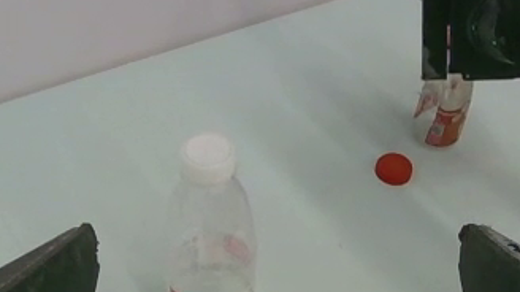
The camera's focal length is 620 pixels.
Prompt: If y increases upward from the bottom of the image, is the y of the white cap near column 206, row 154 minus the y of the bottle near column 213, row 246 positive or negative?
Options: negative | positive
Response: positive

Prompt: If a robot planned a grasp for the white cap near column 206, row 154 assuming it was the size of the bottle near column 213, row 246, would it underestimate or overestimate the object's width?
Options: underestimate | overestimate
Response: overestimate

